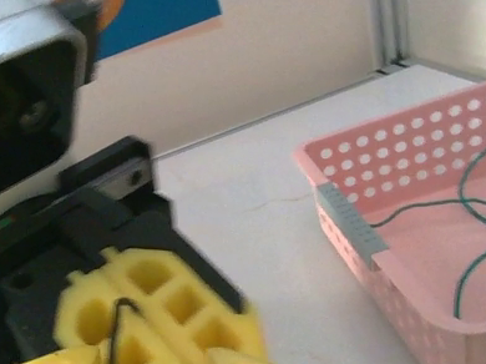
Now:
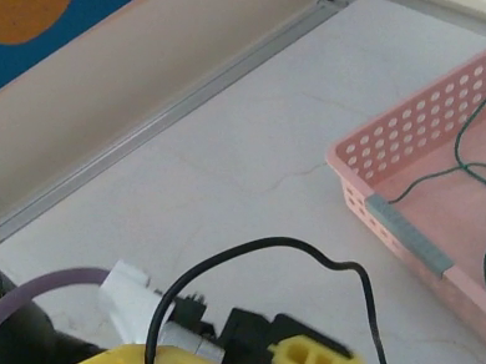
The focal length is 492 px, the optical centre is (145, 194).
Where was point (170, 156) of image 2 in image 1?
[170, 176]
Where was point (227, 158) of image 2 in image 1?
[222, 182]
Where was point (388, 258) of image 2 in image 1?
[351, 286]
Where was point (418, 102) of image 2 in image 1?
[413, 118]
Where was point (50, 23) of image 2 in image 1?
hidden
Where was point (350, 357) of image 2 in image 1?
moved
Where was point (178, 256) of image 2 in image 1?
hidden
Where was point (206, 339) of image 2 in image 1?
moved
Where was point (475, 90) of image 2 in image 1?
out of view
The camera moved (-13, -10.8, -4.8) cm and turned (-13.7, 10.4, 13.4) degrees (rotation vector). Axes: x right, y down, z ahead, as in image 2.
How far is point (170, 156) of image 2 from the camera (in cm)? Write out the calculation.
Match in image 1: (170, 176)
Lens distortion: small
Corrected for the turn = (170, 176) rotated by (13.7, -10.4, -13.4) degrees = (61, 60)
Shift in x = 61 - 170 = -109 px
Pixels from centre = 61 - 145 = -84 px
Depth = (focal length · move right - pixels from centre · move ahead) / shift = (492 · (-13) - (-84) · (-4.8)) / (-109) = (-6396 - 403.2) / (-109) = -6799.2 / (-109) = 62.4 cm
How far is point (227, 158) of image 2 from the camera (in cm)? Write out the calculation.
Match in image 1: (222, 182)
Lens distortion: small
Corrected for the turn = (222, 182) rotated by (13.7, -10.4, -13.4) degrees = (115, 55)
Shift in x = 115 - 227 = -112 px
Pixels from centre = 115 - 145 = -30 px
Depth = (focal length · move right - pixels from centre · move ahead) / shift = (492 · (-13) - (-30) · (-4.8)) / (-112) = (-6396 - 144) / (-112) = -6540 / (-112) = 58.4 cm
